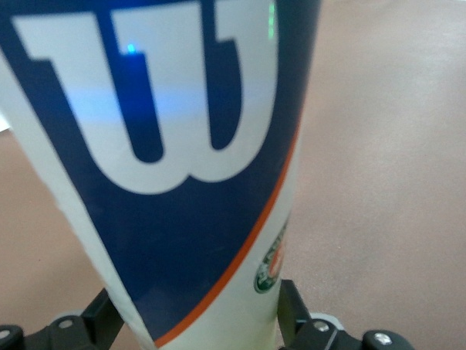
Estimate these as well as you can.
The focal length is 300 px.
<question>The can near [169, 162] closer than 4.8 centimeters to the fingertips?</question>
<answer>No</answer>
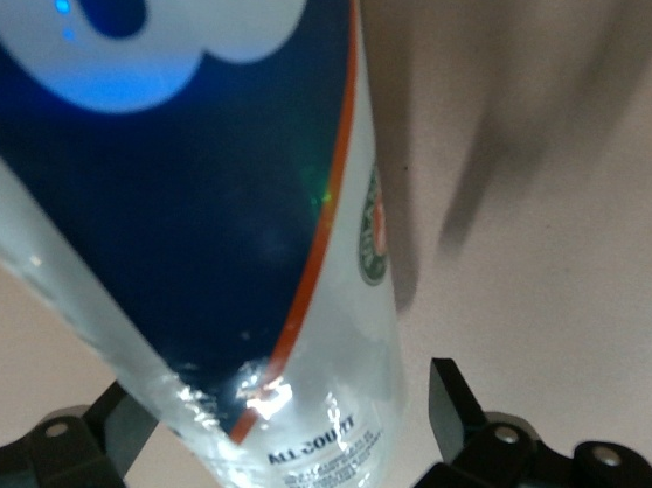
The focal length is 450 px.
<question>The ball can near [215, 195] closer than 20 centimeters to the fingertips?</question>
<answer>Yes</answer>
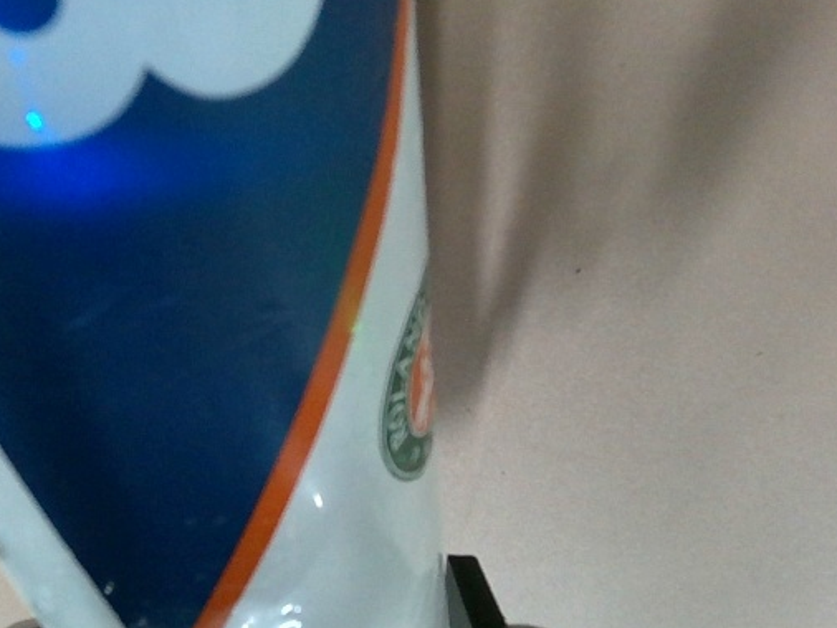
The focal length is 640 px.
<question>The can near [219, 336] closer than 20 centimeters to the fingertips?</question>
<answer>Yes</answer>
